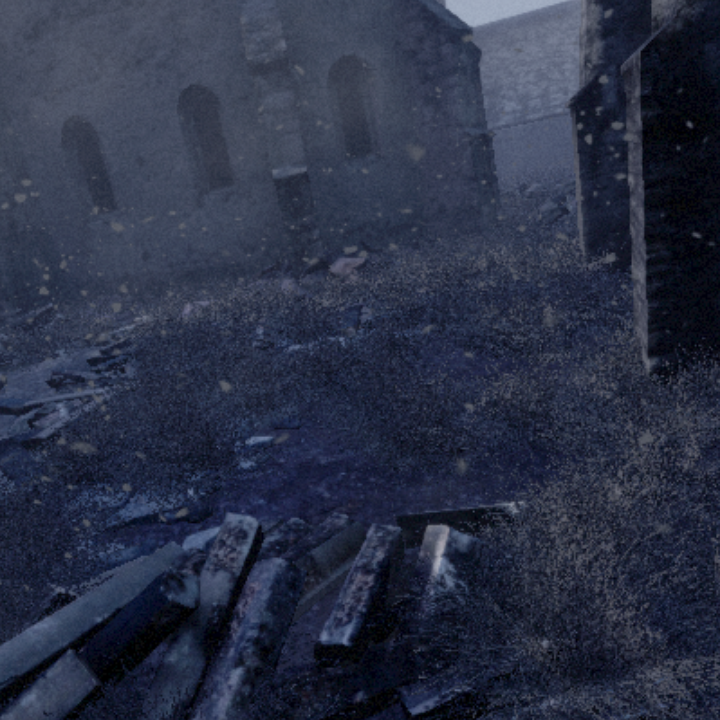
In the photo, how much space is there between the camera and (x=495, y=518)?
2848 mm

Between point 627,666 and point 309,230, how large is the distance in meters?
9.12

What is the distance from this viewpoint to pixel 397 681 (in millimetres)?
2199

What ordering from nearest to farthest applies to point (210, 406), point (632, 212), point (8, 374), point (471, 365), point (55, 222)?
1. point (632, 212)
2. point (210, 406)
3. point (471, 365)
4. point (8, 374)
5. point (55, 222)

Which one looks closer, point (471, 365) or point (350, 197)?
point (471, 365)

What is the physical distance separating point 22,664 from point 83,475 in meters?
2.28

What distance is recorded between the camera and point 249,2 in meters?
10.3

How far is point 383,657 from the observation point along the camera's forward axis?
2.29 m

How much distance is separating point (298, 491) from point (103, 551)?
132 centimetres

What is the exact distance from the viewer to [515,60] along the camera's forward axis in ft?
120

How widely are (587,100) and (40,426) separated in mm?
7211

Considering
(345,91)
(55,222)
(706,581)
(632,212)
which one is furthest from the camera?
(55,222)

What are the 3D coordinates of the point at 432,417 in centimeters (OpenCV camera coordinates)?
(49, 42, 413)

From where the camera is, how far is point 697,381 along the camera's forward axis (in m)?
3.52

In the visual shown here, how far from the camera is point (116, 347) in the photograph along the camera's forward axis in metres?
8.84

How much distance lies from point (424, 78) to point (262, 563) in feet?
37.2

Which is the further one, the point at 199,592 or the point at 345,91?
the point at 345,91

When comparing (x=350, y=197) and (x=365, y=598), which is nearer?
(x=365, y=598)

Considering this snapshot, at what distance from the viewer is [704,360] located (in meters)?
3.78

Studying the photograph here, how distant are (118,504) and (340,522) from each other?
72.0 inches

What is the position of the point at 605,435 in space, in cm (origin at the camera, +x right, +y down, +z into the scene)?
(143, 46, 356)

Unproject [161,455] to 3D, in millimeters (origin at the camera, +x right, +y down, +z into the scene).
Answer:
(-1552, 751, 4322)

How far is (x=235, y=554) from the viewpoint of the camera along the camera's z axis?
258 centimetres
